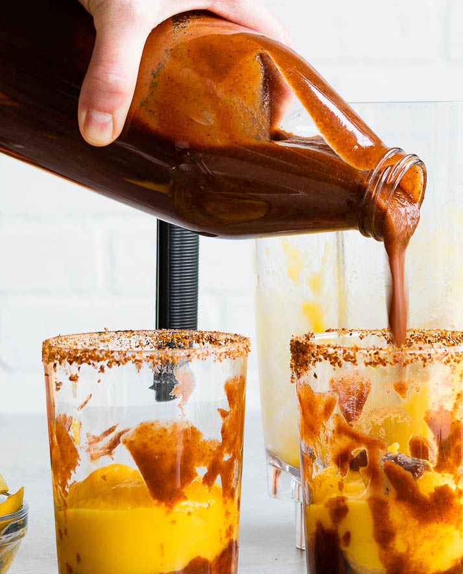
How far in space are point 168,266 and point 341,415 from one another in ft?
0.55

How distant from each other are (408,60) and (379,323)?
1.04 meters

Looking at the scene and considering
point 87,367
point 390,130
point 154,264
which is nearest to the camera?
point 87,367

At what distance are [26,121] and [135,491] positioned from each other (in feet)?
0.71

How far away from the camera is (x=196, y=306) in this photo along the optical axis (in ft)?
2.14

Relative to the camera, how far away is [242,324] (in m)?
1.65

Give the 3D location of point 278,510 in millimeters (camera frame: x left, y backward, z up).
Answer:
(-36, -812, -173)

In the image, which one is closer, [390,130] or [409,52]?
[390,130]

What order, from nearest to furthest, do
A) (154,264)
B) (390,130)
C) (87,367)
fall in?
1. (87,367)
2. (390,130)
3. (154,264)

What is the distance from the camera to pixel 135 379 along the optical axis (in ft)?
1.71

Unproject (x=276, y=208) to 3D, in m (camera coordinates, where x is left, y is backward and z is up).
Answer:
(-0.02, -0.57, 0.04)

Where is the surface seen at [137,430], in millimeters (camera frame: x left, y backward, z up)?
(48, -528, -72)

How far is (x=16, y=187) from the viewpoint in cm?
160

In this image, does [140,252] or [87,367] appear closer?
[87,367]

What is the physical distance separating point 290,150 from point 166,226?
12cm

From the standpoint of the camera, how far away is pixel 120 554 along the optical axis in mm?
528

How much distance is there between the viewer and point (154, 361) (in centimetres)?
52

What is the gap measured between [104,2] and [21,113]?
0.26 feet

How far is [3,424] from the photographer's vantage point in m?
1.19

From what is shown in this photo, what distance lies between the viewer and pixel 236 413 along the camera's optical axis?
0.55 m

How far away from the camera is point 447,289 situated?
65 centimetres

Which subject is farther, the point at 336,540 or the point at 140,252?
the point at 140,252
